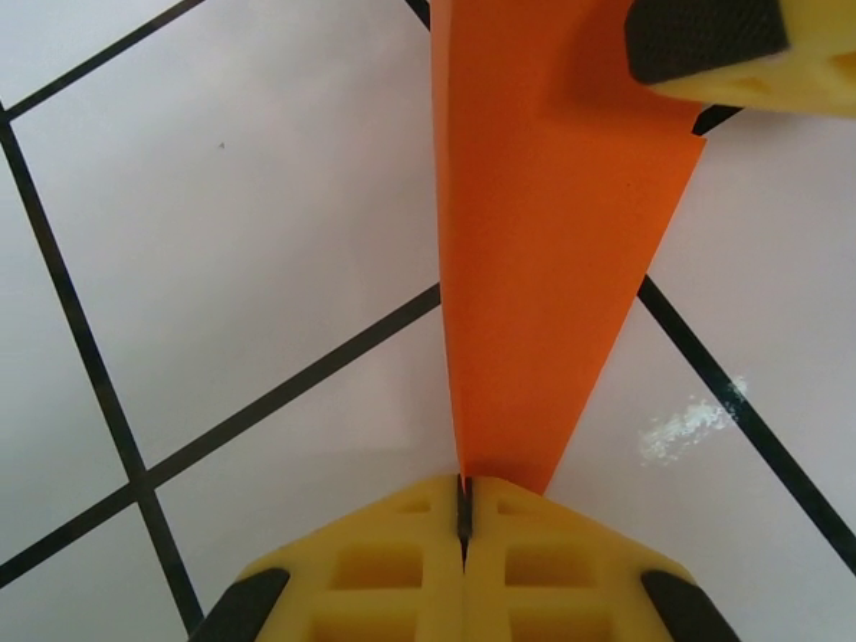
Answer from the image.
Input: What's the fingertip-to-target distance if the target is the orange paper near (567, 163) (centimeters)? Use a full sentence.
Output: Measured from the fingertips, the orange paper is 6.5 cm away.
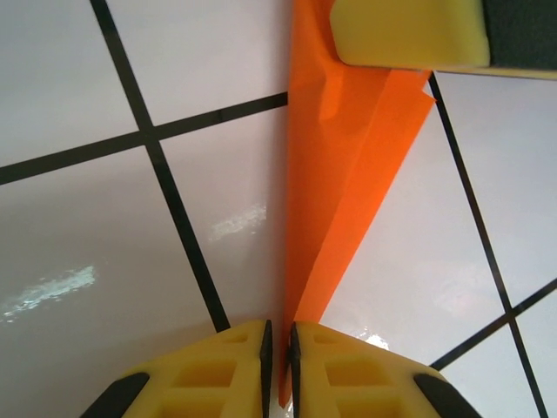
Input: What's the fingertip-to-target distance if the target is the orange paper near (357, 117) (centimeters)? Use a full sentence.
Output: Measured from the fingertips, the orange paper is 6.6 cm away.
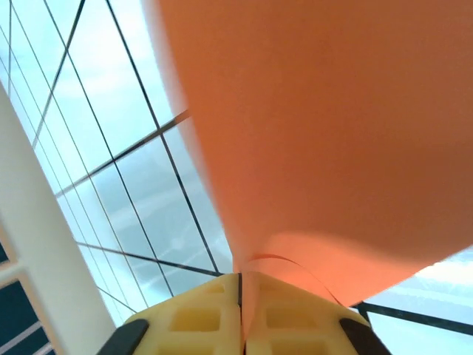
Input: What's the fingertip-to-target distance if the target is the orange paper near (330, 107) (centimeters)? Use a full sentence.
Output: Measured from the fingertips, the orange paper is 6.4 cm away.
